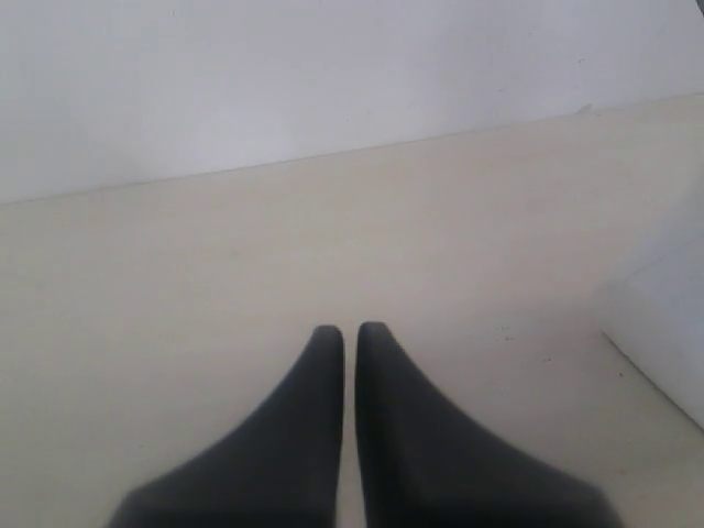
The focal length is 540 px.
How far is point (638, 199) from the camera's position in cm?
47.8

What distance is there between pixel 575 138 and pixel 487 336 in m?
0.365

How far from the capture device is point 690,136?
1.911ft

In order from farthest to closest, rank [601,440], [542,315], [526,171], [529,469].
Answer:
1. [526,171]
2. [542,315]
3. [601,440]
4. [529,469]

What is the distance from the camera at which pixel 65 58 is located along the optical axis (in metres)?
0.576

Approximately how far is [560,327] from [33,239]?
48.1 cm

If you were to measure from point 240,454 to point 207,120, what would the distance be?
60.4cm

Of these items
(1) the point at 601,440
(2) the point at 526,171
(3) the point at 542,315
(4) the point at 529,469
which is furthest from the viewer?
(2) the point at 526,171

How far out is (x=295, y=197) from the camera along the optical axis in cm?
55.4

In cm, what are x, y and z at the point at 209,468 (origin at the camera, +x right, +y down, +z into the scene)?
(-1.6, 2.6, 6.1)

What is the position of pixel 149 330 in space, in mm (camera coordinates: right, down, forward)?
(-141, 64, 384)

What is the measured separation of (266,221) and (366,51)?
234 mm

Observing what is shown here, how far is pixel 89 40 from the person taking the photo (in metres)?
0.569

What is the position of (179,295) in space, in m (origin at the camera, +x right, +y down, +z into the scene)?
(-0.131, 0.043, 0.419)

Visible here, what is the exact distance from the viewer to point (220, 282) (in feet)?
1.407

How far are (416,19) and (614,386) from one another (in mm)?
443

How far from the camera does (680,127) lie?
1.998 ft

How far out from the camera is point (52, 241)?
0.524m

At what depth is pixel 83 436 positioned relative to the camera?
30.5cm

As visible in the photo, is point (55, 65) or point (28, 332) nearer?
point (28, 332)

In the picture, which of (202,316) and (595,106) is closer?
(202,316)

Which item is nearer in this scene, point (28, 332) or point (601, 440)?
point (601, 440)

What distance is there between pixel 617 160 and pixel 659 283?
1.035ft
